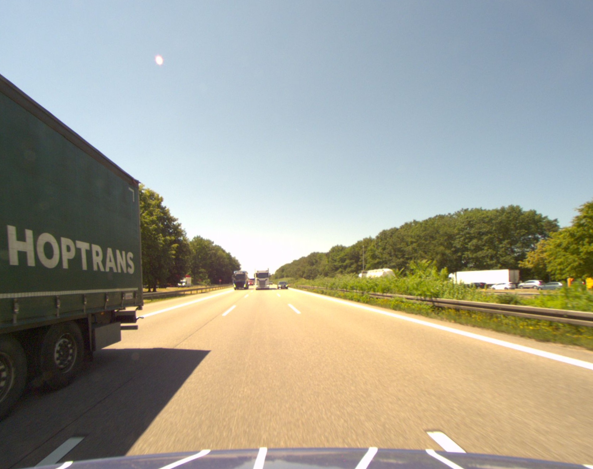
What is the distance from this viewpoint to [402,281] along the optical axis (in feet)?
57.8

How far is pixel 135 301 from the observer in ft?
22.3

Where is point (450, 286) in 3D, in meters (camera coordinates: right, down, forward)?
(6.49, 2.29, 14.46)

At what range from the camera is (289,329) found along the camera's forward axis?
10526mm

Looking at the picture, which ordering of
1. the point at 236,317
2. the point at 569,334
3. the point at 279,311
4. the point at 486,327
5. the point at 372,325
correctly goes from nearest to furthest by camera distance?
the point at 569,334 < the point at 486,327 < the point at 372,325 < the point at 236,317 < the point at 279,311

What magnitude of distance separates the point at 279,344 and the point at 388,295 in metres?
11.0

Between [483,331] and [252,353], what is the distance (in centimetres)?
692

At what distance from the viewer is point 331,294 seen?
30187 mm

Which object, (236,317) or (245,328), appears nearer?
(245,328)

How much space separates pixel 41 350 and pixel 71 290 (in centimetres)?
95

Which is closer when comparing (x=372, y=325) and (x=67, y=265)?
(x=67, y=265)

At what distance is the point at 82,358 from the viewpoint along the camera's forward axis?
15.5 feet

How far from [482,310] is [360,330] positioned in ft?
12.4

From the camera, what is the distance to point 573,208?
3478 cm

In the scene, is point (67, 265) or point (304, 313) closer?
point (67, 265)

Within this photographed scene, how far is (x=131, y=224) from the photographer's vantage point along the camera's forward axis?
7.10 metres

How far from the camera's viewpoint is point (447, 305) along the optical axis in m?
12.5

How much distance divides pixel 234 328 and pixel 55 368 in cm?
715

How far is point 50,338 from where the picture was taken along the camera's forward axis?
4.09 metres

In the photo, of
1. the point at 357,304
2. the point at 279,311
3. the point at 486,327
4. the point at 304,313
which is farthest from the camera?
the point at 357,304

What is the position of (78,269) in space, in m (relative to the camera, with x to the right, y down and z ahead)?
(-3.47, 0.53, 4.81)

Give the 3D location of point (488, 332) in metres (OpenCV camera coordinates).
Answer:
(5.42, 2.82, 9.59)

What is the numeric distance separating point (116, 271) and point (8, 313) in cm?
280
